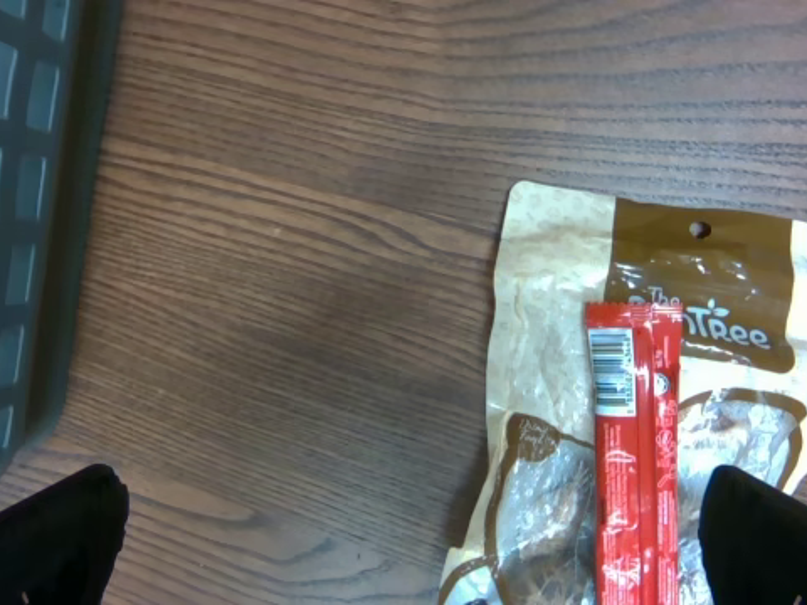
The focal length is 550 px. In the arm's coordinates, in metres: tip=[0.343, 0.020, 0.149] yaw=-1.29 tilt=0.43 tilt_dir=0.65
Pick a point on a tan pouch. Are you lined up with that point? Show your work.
Tan pouch: pixel (784, 284)
Where the gripper would land: (458, 358)
Offset right in the image: about 0.128 m
Offset up in the image: about 0.035 m
Image right, in the arm's axes = (cos(yaw), sin(yaw)) = (cos(-1.29), sin(-1.29)) = (0.277, -0.961)
Image up, in the arm's axes = (-sin(yaw), cos(yaw)) = (0.961, 0.277)
Move = offset right * image right + offset up * image up = 0.128 * (0.277, -0.961) + 0.035 * (0.961, 0.277) = (0.069, -0.113) m
New position = tip + move = (0.343, 0.020) + (0.069, -0.113) = (0.412, -0.093) m
Length of the move = sqrt(0.069^2 + (-0.113)^2) = 0.132 m
Lined up (within 0.02 m)? 0.132 >= 0.02, so no
